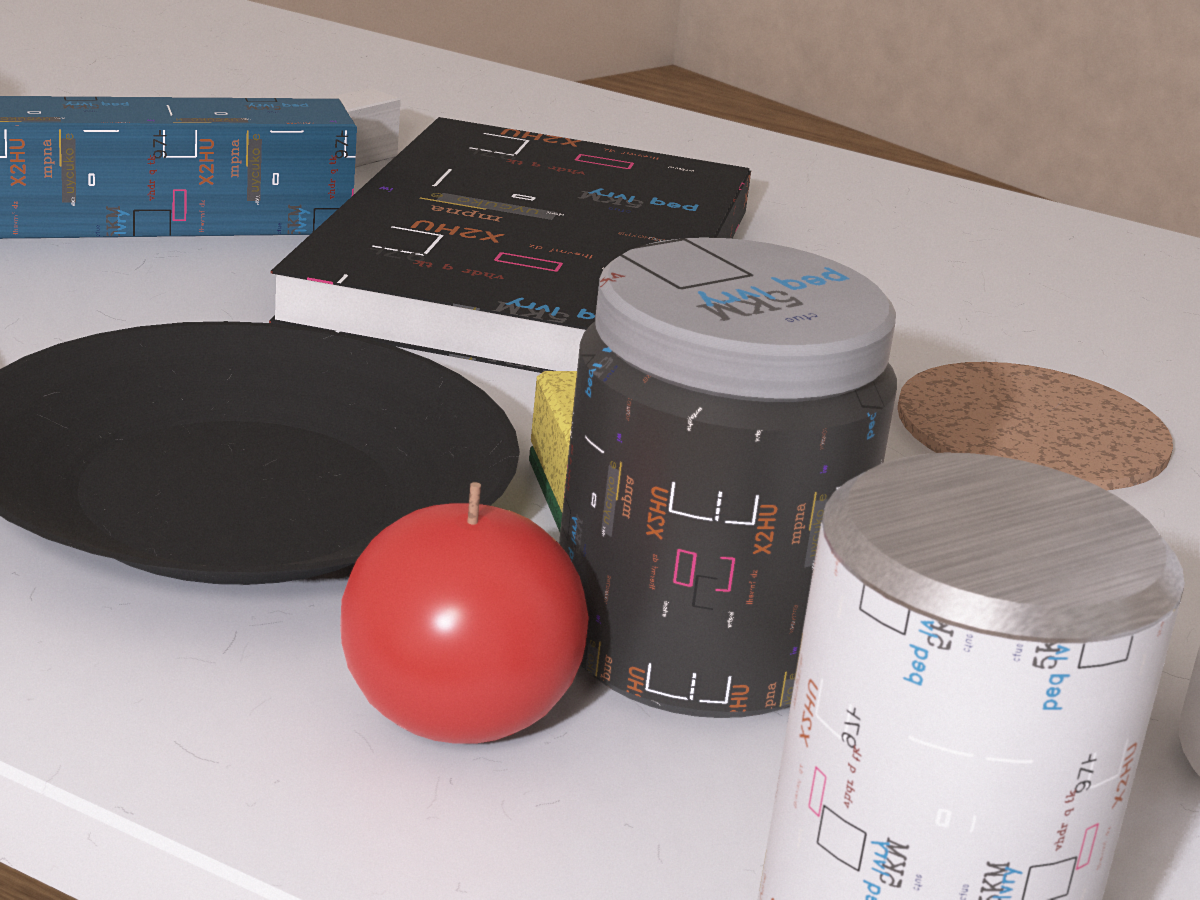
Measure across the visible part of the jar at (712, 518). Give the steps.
True span ≈ 12.6 cm
Edges: (680, 713), (759, 242)
Span in the image = √((759 − 680)² + (713 − 242)²) = 478 px
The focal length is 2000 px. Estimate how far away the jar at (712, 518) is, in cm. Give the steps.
Depth = focal length × true span ÷ span in the image = 2000 × 12.6 ÷ 478 = 52.7 cm
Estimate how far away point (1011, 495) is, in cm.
37.7
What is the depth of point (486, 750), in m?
0.497
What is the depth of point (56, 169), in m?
0.762
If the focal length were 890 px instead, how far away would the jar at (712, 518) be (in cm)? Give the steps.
Depth = focal length × true span ÷ span in the image = 890 × 12.6 ÷ 478 = 23.5 cm
